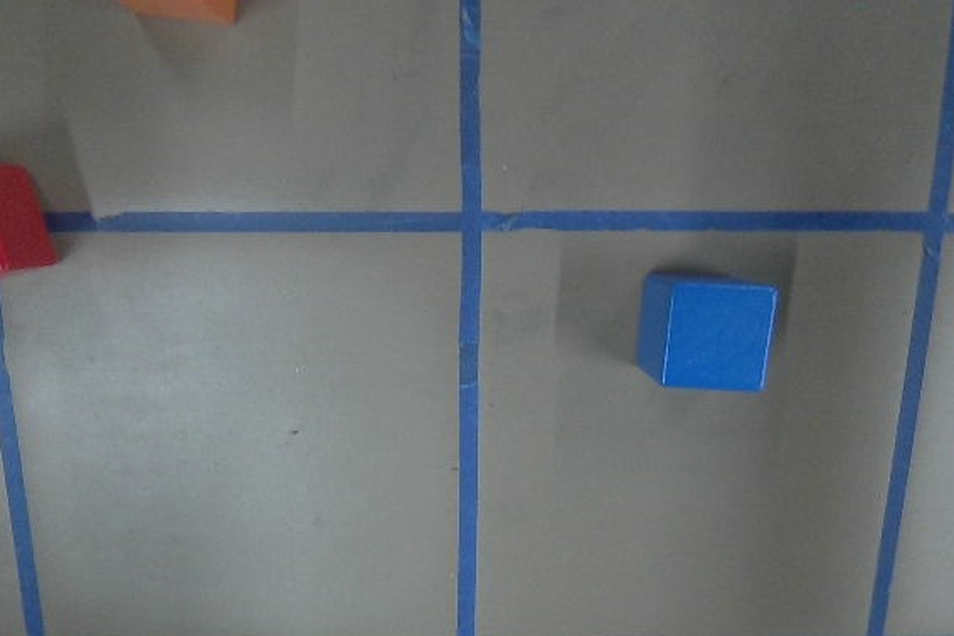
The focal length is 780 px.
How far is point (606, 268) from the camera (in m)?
0.405
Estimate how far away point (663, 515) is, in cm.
43.7
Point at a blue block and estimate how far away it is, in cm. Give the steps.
Location: (707, 323)
Edges: (639, 326), (770, 336)
Size in the image = √((770 − 639)² + (336 − 326)²) = 131 px
True size ≈ 6.3 cm
Distance = focal length × true size ÷ size in the image = 780 × 6.3 ÷ 131 = 37.5 cm
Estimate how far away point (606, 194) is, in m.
0.396
